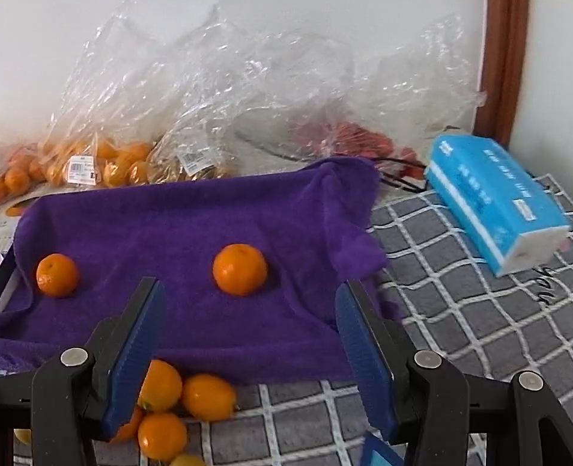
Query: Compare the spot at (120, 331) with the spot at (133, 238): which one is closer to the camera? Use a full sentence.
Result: The nearer to the camera, of the spot at (120, 331) and the spot at (133, 238), is the spot at (120, 331).
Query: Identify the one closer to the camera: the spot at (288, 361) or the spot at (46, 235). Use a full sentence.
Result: Between the spot at (288, 361) and the spot at (46, 235), the lens is nearest to the spot at (288, 361).
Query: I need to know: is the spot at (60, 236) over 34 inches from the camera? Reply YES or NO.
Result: NO
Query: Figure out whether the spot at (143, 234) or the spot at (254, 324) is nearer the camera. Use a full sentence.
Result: Between the spot at (254, 324) and the spot at (143, 234), the one that comes first in depth is the spot at (254, 324).
